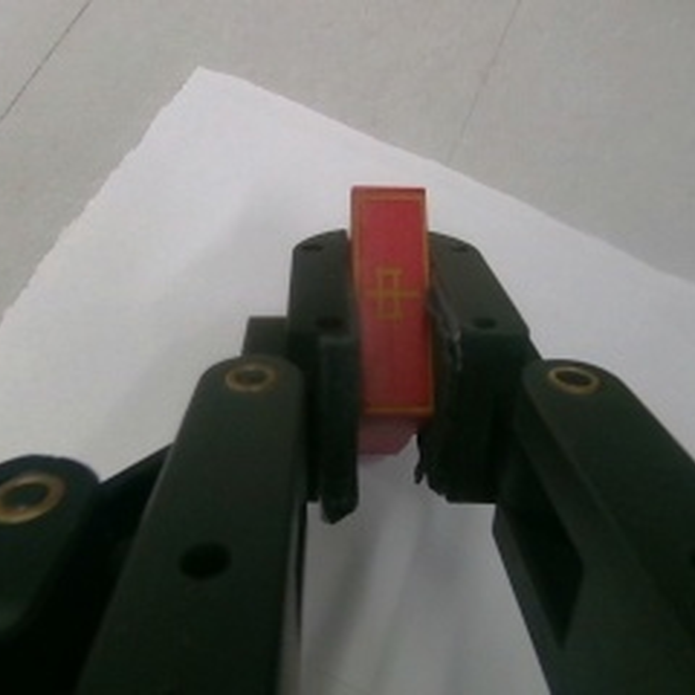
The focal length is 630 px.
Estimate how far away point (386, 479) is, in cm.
11.9
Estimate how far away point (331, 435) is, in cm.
8.8
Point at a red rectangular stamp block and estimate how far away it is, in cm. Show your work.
Location: (389, 308)
Opposite edges: (387, 188), (398, 446)
Apparent span = √((398 - 387)² + (446 - 188)²) = 258 px
True span ≈ 4.3 cm
Distance = focal length · true span / apparent span = 630 · 4.3 / 258 = 10.5 cm
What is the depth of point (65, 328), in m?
0.12
